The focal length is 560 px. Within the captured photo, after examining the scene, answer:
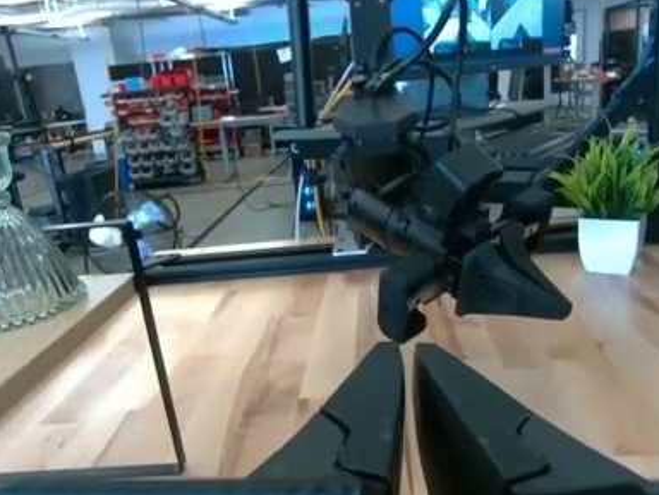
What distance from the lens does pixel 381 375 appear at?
0.286 feet

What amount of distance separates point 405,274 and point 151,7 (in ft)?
12.081

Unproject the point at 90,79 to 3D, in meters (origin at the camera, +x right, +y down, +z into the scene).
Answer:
(-1.489, -1.041, 3.567)

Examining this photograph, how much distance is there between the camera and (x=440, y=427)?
8.2 cm

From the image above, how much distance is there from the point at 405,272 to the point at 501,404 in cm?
30.0

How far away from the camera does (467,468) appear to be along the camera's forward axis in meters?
0.069

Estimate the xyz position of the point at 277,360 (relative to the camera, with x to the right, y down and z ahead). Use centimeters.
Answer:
(-3.9, 8.6, 42.5)

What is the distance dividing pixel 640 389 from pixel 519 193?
0.158 metres

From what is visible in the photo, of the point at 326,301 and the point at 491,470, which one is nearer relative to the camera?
the point at 491,470

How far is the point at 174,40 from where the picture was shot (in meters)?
3.636

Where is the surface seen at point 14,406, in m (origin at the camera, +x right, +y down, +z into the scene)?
(-0.229, 0.116, 0.410)

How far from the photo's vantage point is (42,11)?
11.238 ft

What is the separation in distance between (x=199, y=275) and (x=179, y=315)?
9.2 cm

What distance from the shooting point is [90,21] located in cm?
349.3

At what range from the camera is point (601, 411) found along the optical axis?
32.5cm

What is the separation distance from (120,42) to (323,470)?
13.030 ft

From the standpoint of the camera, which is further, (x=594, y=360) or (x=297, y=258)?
(x=297, y=258)

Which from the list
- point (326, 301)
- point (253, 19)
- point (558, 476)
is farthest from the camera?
point (253, 19)

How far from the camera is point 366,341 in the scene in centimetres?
43.6

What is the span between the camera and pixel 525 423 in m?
0.069

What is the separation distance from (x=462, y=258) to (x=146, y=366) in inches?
10.17

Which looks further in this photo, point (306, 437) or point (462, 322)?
point (462, 322)

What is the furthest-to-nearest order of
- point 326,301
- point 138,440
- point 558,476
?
point 326,301, point 138,440, point 558,476
